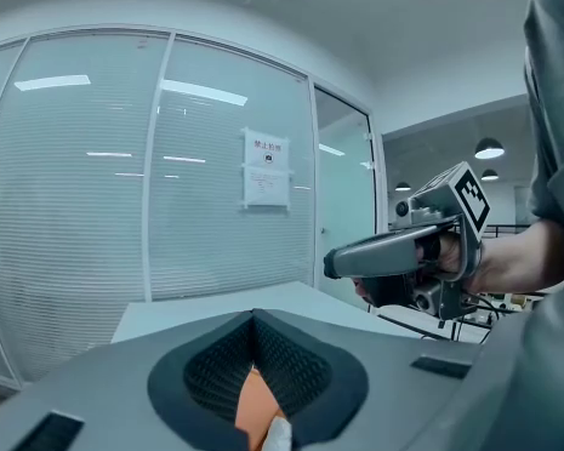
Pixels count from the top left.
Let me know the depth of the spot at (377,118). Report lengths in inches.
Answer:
74.3
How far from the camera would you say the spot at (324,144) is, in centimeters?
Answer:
152.0
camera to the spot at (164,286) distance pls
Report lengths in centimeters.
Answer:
79.8
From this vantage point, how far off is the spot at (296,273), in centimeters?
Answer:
126.6
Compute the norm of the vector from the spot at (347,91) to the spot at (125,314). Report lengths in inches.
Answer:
95.4
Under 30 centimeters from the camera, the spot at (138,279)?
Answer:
Nope
